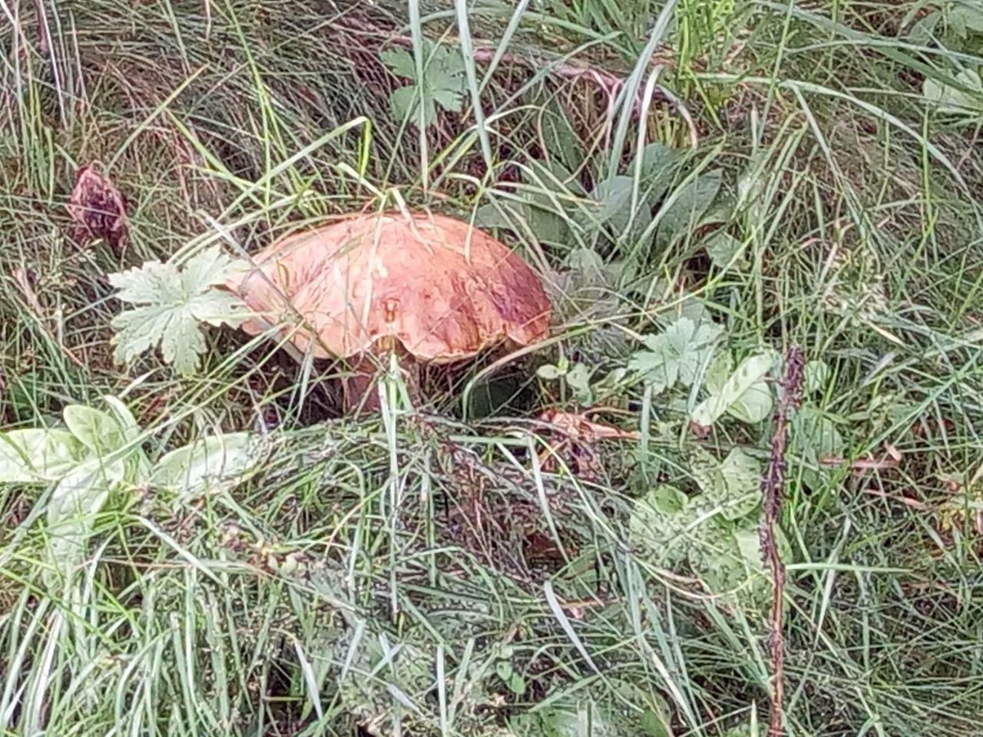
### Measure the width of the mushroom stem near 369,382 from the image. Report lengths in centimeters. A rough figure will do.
4cm wide.

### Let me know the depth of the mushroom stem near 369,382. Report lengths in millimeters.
It's about 808mm away.

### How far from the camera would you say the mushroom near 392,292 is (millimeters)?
762mm, roughly.

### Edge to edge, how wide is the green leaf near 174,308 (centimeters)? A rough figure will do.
Just about 7cm.

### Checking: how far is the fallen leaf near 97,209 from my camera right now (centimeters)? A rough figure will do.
Somewhere near 87cm.

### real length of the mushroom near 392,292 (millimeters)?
About 140mm.

